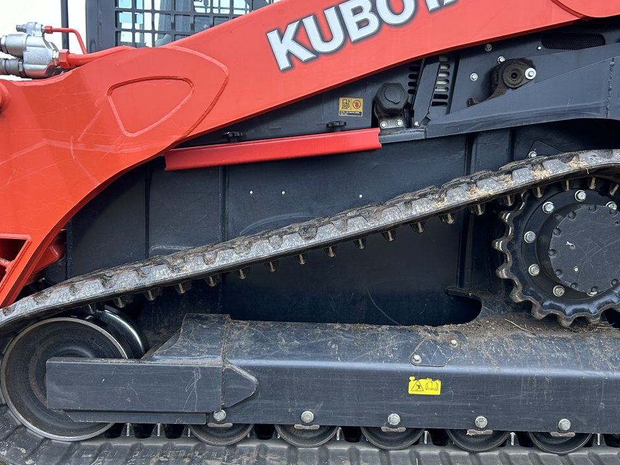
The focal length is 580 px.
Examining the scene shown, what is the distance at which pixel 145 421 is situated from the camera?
2424 mm

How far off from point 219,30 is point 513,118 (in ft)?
3.94

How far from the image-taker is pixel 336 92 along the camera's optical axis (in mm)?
2488

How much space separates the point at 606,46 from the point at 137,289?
2.17 m

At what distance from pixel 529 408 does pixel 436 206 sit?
0.95 m

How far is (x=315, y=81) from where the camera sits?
2339 mm

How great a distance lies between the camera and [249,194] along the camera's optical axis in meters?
2.65

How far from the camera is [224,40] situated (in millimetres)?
2340

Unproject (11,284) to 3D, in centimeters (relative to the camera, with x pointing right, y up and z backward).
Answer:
(-125, -22, -251)

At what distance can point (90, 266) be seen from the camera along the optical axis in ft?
9.00

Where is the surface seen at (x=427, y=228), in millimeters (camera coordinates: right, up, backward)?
(561, 16, -2754)

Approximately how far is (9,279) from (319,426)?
1.44 m

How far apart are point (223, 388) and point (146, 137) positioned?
3.45 feet

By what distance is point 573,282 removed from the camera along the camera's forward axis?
232cm

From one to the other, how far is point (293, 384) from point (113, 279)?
836 mm

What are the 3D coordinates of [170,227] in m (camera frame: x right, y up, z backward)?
(-0.63, 0.02, -2.69)

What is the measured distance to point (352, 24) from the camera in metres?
2.31

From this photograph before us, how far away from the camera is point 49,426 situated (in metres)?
2.62
